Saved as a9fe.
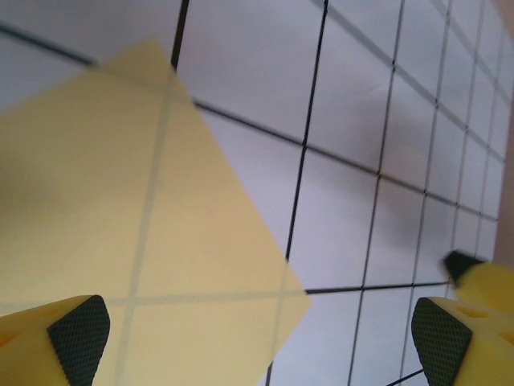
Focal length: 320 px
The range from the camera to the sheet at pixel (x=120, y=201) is 14 centimeters.
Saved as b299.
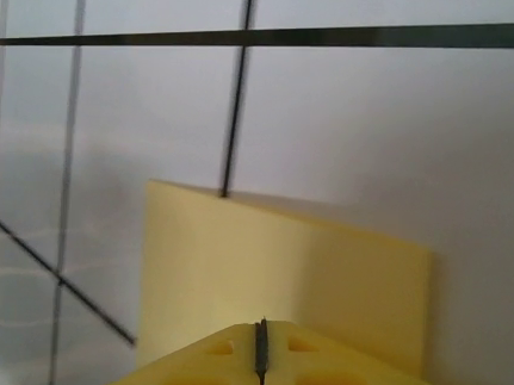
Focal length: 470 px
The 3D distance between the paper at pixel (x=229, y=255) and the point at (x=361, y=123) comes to 5 centimeters.
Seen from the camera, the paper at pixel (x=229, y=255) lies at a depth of 12 centimeters.
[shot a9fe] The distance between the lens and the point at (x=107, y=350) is 14 centimeters.
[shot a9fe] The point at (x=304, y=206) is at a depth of 22 centimeters.
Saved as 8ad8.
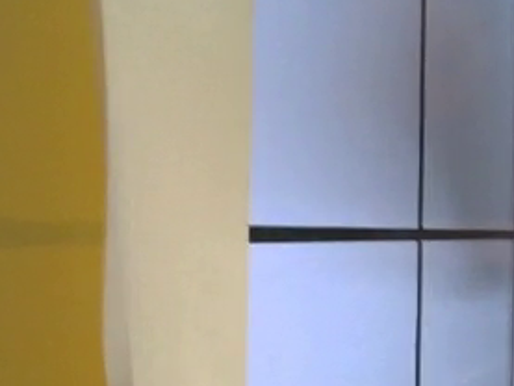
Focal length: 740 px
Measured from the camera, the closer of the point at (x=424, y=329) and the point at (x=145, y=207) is the point at (x=145, y=207).
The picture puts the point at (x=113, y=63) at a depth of 13 centimeters.
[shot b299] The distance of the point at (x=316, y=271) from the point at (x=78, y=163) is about 12 centimeters.
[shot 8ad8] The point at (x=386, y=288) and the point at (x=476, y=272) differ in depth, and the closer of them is the point at (x=386, y=288).
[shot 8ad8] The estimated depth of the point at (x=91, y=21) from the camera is 13 centimeters.
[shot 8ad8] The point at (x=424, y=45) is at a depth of 25 centimeters.
